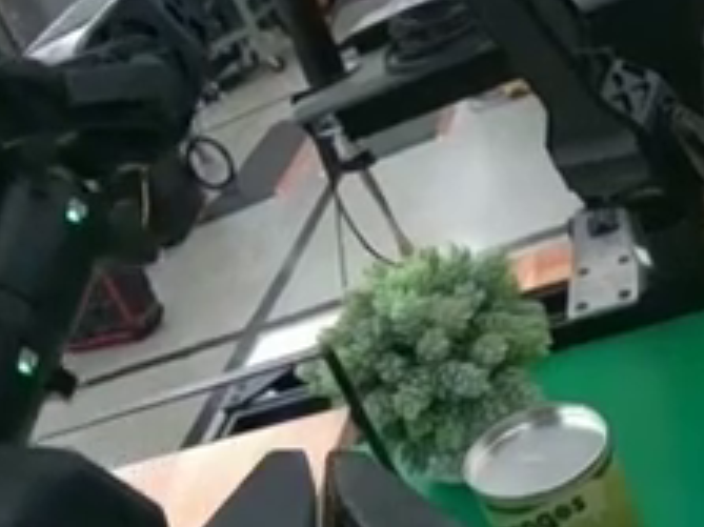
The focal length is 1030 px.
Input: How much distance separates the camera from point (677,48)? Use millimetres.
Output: 1050mm
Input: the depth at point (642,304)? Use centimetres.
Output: 73.6cm
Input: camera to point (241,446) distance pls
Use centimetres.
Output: 50.4cm
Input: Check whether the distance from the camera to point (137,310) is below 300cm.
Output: Nope
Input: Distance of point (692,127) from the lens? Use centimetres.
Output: 68.1cm
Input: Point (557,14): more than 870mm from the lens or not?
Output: Nope
